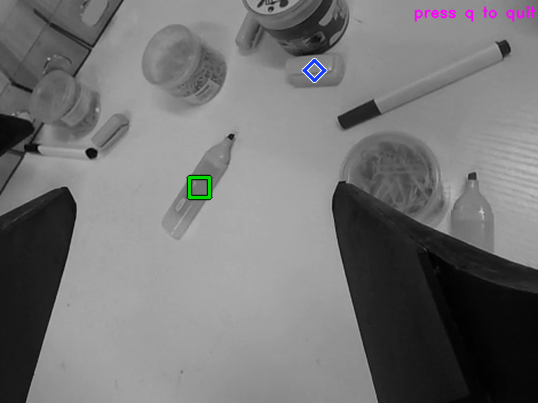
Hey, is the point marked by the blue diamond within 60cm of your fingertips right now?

yes

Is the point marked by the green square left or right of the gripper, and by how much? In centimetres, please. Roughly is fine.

left: 1cm

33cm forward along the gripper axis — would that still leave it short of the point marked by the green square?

no

